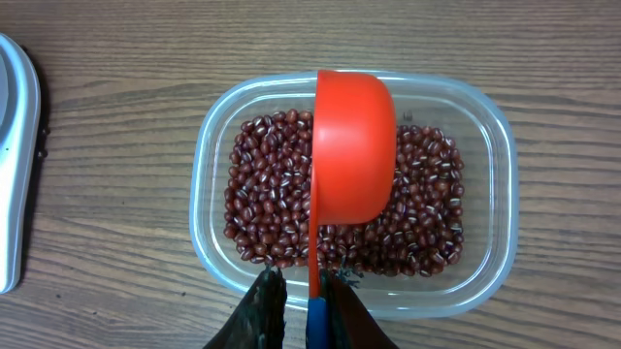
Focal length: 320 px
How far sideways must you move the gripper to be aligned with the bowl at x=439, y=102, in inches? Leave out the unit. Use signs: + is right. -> 2.6
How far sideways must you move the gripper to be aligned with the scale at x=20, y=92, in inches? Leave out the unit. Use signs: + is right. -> -9.1
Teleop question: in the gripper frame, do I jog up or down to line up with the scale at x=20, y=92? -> up
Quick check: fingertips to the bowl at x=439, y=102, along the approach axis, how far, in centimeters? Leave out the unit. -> 8.7
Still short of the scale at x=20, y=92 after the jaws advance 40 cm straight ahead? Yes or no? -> No.
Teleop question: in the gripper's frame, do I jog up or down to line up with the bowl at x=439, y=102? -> up
